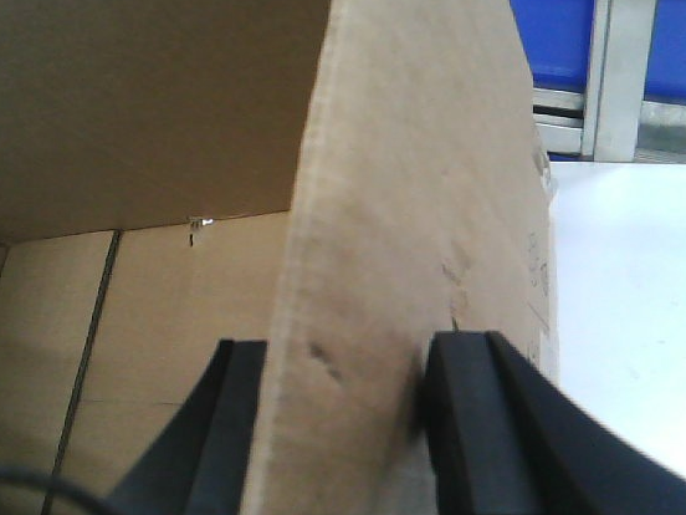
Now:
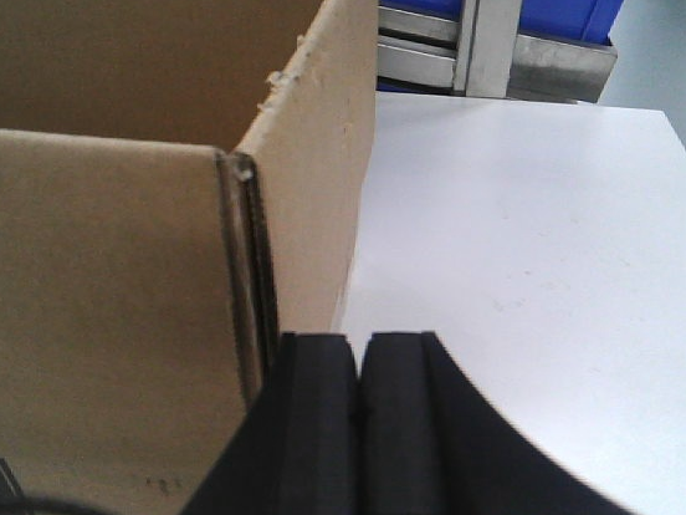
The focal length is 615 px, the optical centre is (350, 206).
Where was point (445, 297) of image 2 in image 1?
[584, 365]
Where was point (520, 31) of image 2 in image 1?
[645, 98]
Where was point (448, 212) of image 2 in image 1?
[582, 281]
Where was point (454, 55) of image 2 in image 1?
[581, 123]
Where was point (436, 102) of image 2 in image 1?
[566, 169]
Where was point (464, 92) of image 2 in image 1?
[592, 157]
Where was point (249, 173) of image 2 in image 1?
moved
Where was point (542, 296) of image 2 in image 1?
[676, 365]
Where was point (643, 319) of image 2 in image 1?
out of view
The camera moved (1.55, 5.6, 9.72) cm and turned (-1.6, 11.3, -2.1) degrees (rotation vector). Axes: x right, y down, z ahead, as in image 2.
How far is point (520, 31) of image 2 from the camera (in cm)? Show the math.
Match in image 1: (645, 98)
Lens distortion: small
Corrected for the turn = (645, 98) rotated by (1.6, -11.3, 2.1) degrees = (512, 96)
Shift in y = 96 - 31 = 65 px
Pixels from centre = 96 - 206 = -110 px
Depth = (focal length * move down - pixels from centre * move ahead) / shift = (615 * 5.6 - (-110) * 9.72) / 65 = (3444 - (-1069.2)) / 65 = 4513.2 / 65 = 69.4 cm
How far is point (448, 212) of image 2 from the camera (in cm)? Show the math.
Match in image 1: (582, 281)
Lens distortion: small
Corrected for the turn = (582, 281) rotated by (1.6, -11.3, 2.1) degrees = (449, 266)
Shift in y = 266 - 212 = 54 px
Pixels from centre = 266 - 206 = 60 px
Depth = (focal length * move down - pixels from centre * move ahead) / shift = (615 * 5.6 - 60 * 9.72) / 54 = (3444 - 583.2) / 54 = 2860.8 / 54 = 53.0 cm
